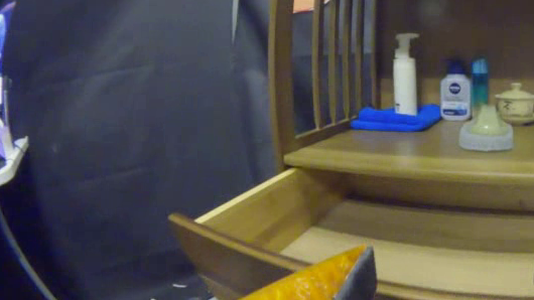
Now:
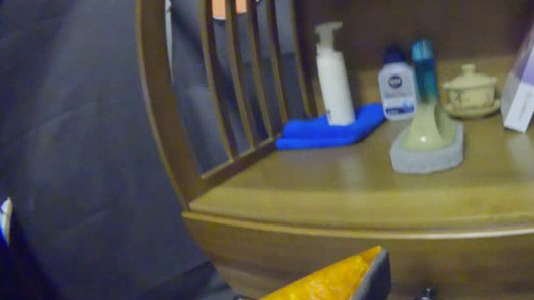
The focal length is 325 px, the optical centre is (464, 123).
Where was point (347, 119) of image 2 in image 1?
[413, 112]
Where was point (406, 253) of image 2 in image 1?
[474, 197]
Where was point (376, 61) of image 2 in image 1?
[440, 70]
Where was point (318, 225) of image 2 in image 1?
[409, 175]
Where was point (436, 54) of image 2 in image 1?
[490, 71]
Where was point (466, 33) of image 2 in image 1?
[517, 56]
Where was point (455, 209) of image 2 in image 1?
[511, 172]
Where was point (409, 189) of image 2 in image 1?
[475, 160]
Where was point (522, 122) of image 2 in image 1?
out of view
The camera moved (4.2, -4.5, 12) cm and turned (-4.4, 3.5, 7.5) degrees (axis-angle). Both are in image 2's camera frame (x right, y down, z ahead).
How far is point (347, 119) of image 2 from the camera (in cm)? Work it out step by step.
Same point in image 1: (413, 112)
Lens distortion: too large to triangulate
Depth: about 49.3 cm
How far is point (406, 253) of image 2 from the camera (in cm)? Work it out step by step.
Same point in image 1: (474, 197)
Lens distortion: too large to triangulate
Depth: about 21.5 cm
